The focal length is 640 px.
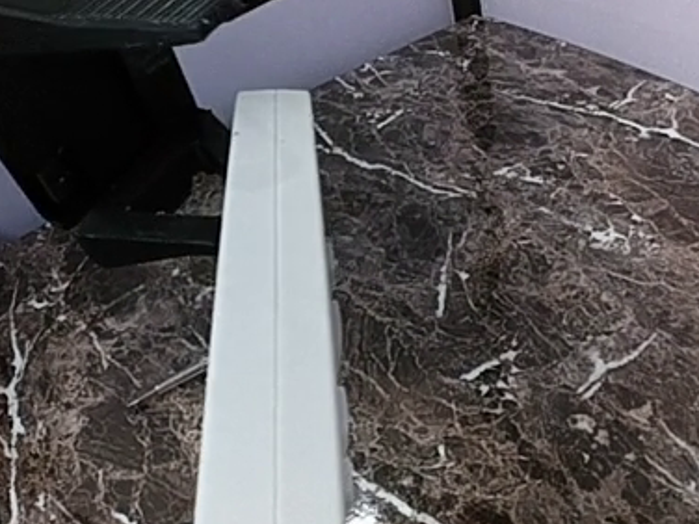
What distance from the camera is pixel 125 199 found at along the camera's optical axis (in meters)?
0.198

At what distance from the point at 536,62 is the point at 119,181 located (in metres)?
0.576

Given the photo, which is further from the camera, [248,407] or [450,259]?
[450,259]

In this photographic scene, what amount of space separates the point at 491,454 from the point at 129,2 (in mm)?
300

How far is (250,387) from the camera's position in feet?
0.290

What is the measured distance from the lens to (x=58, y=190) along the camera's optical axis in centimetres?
18.7

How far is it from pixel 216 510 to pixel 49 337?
461mm

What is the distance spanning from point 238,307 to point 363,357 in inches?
12.45

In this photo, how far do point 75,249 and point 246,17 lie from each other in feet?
1.048

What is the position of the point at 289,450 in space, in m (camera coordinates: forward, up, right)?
(0.081, -0.025, -0.008)

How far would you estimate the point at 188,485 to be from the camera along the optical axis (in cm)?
35.5

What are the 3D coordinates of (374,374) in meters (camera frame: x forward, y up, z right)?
(0.398, -0.071, 0.016)

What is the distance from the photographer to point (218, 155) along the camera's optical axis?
206mm

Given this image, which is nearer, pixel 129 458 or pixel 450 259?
pixel 129 458

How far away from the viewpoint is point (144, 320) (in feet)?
1.550

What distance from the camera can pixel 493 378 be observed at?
0.379 metres

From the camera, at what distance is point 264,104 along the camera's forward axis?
150 millimetres

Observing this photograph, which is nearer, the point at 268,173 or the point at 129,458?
the point at 268,173

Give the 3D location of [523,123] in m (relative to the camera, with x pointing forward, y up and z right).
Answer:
(0.577, 0.128, 0.165)

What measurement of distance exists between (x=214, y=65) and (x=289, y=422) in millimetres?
650

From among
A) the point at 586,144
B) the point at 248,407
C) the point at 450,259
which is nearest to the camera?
the point at 248,407

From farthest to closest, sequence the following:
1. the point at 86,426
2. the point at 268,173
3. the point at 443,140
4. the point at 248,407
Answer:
1. the point at 443,140
2. the point at 86,426
3. the point at 268,173
4. the point at 248,407

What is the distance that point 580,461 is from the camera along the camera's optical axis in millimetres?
325
